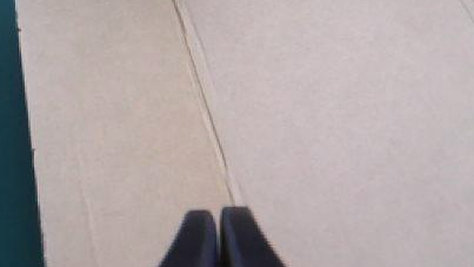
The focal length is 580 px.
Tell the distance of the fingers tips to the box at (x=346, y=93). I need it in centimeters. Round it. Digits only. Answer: 23
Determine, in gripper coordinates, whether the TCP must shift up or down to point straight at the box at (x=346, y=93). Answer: down
